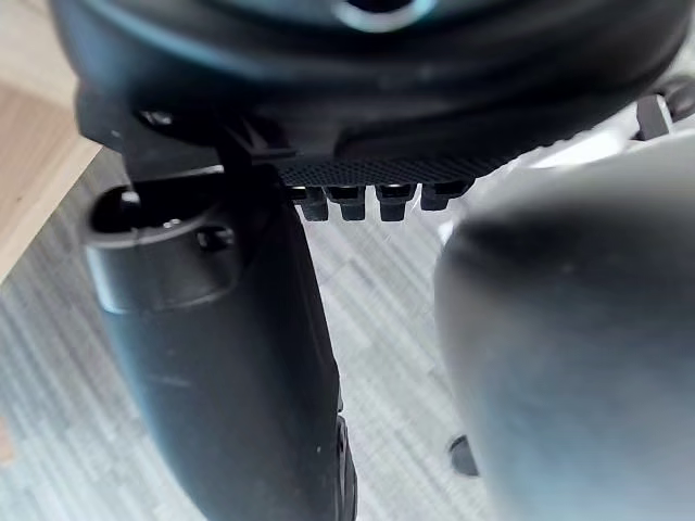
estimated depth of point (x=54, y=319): 801 mm.
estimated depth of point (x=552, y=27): 41 mm.
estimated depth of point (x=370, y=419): 584 mm.
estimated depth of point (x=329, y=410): 75 mm.
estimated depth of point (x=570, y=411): 89 mm.
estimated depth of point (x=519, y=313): 112 mm.
